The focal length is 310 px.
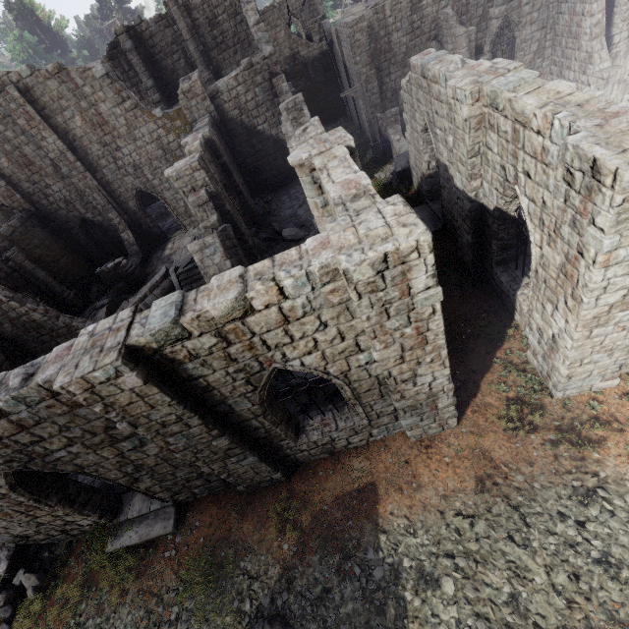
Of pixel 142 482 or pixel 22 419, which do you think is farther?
pixel 142 482

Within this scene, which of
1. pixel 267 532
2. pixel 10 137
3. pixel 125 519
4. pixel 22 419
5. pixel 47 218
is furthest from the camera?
pixel 47 218

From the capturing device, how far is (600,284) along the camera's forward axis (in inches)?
207

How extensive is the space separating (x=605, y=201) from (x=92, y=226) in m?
28.7

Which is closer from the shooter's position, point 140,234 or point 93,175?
point 93,175

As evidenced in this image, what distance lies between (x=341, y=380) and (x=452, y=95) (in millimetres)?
7956

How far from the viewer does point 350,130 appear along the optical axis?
96.5 ft

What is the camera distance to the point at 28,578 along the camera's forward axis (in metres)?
9.71

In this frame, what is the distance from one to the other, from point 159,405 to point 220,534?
5.49m

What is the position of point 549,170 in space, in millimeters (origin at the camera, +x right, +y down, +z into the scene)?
(4450, -2722, 5945)

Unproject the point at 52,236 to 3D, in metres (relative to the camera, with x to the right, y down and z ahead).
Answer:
(-18.71, -5.58, 22.47)

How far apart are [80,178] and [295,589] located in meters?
25.3

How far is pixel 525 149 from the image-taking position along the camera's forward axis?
256 inches

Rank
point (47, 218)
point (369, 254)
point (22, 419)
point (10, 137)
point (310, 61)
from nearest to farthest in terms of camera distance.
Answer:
point (369, 254)
point (22, 419)
point (10, 137)
point (47, 218)
point (310, 61)

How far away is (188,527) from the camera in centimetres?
937

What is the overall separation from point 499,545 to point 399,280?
6.21m

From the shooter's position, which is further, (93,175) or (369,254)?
(93,175)

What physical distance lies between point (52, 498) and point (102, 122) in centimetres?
2078

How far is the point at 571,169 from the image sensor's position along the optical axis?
15.9 feet

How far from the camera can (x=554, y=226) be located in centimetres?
571

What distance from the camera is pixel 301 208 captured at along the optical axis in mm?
19859

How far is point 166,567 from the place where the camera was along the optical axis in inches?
347

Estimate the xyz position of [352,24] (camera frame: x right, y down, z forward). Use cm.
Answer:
(240, -1844, 1997)
